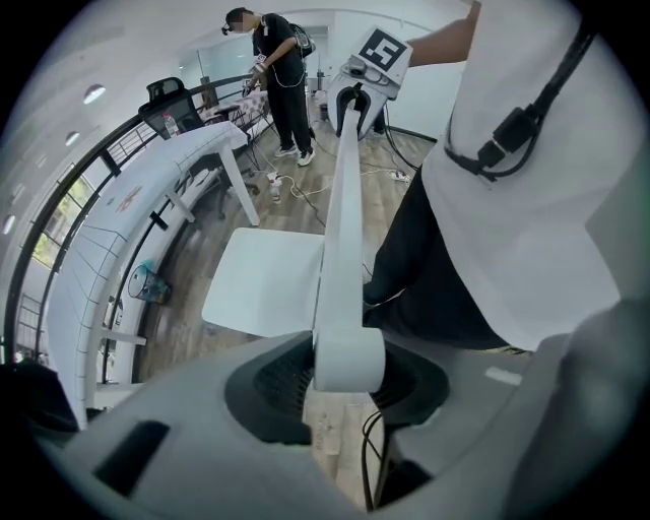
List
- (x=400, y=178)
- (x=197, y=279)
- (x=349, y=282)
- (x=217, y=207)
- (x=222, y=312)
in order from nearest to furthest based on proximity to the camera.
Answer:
(x=349, y=282) < (x=222, y=312) < (x=197, y=279) < (x=217, y=207) < (x=400, y=178)

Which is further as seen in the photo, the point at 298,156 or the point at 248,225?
the point at 298,156

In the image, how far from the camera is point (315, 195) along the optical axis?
4.454ft

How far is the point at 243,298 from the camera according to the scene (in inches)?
18.82

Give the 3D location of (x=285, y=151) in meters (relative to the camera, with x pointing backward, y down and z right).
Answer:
(-1.673, -1.334, -0.544)

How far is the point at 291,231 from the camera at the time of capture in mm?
1154

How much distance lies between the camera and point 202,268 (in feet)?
3.13

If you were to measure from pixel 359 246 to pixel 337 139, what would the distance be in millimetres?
2650

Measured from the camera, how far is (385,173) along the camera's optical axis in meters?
1.62

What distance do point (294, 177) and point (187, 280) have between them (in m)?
1.36

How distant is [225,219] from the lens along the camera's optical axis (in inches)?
46.38

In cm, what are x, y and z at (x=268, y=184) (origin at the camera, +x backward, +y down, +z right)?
(-141.3, -74.5, -61.4)

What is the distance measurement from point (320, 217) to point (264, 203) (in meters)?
0.54

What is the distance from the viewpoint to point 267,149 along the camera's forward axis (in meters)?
1.79

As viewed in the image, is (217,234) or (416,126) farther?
(416,126)

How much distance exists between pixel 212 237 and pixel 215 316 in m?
0.95

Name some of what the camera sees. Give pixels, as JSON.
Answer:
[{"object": "white seat", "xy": [262, 294]}]

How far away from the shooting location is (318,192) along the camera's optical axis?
4.525ft
